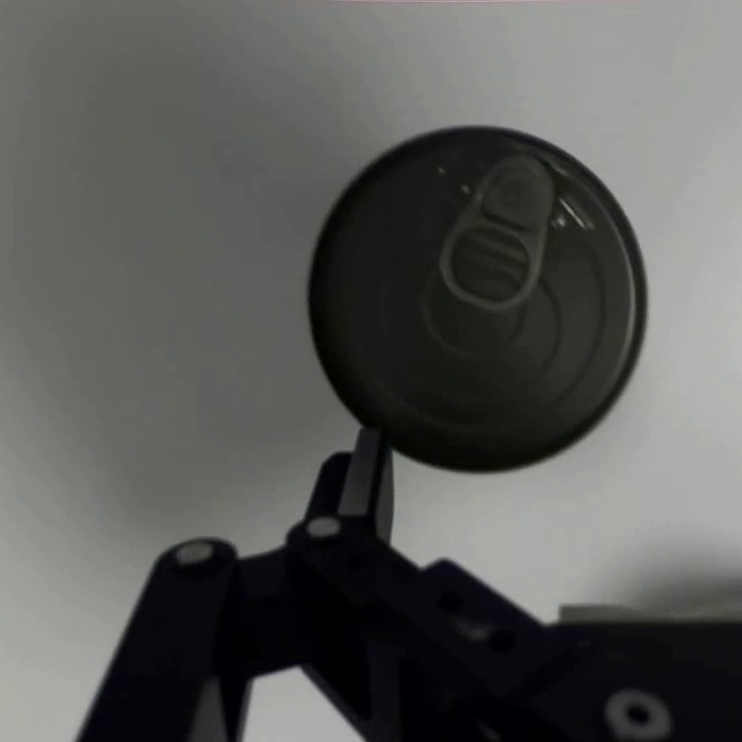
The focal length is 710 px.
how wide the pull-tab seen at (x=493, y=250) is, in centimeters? Approximately 1.9 cm.
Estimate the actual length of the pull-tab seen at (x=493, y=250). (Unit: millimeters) I make the pull-tab seen at (x=493, y=250) about 32 mm.
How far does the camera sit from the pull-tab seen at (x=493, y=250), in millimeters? Somewhere near 152 mm.
